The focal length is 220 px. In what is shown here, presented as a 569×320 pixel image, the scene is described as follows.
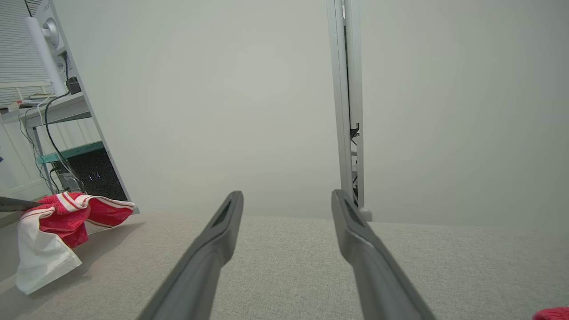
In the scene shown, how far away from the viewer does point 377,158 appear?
60.6 cm

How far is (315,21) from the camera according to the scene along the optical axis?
541 mm

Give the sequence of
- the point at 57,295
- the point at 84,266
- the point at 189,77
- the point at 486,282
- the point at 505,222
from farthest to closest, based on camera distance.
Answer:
the point at 189,77 → the point at 505,222 → the point at 84,266 → the point at 57,295 → the point at 486,282

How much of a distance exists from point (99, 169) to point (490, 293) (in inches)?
72.23

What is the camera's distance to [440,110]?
1.684ft

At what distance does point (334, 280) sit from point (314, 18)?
0.568 m

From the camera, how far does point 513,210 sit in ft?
1.708

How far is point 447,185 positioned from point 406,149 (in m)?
0.141

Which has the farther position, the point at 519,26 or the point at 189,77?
the point at 189,77

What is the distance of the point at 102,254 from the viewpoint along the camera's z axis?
16.05 inches

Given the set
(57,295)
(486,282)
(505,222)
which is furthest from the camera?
(505,222)

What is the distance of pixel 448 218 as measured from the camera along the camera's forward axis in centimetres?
58.5

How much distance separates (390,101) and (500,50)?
23.4cm

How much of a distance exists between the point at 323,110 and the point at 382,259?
1.859 ft

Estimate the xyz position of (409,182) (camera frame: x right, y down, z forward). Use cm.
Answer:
(34.4, 6.3, 59.4)

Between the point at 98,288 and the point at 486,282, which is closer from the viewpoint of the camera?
the point at 486,282

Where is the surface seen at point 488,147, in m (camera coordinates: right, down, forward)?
(0.484, -0.027, 0.501)

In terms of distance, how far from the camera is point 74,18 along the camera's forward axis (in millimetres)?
775

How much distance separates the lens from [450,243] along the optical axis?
0.309 metres

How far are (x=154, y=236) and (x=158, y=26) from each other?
0.640 meters

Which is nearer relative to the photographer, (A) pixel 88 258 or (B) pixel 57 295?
(B) pixel 57 295

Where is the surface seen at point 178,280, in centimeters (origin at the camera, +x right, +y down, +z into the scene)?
(-3.0, 3.4, 6.1)

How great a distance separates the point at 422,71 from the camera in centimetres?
50.2
